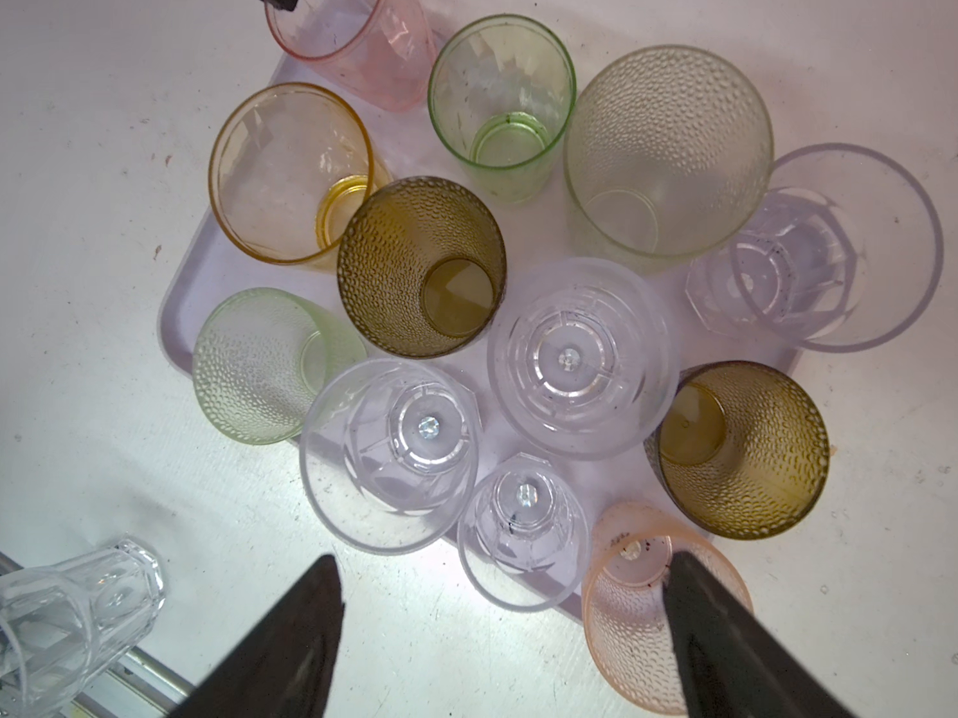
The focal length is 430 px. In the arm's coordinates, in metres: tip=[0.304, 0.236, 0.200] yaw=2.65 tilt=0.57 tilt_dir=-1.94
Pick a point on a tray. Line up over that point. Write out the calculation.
Tray: at (215, 272)
Spot straight below the gripper: (526, 446)
Error right in the image ≈ -0.223 m
Error up in the image ≈ 0.111 m
Image right, in the arm's axes = (cos(yaw), sin(yaw)) = (cos(2.65), sin(2.65)) = (-0.882, 0.472)
Image up, in the arm's axes = (-sin(yaw), cos(yaw)) = (-0.472, -0.882)
Move = error right × image right + error up × image up = -0.223 × (-0.882, 0.472) + 0.111 × (-0.472, -0.882) = (0.144, -0.203) m
New position = tip + move = (0.304, 0.236) + (0.144, -0.203) = (0.448, 0.033) m
Distance to move = √(0.144² + (-0.203)²) = 0.249 m
Lined up before the move (within 0.02 m)? 0.249 ≥ 0.02, so no
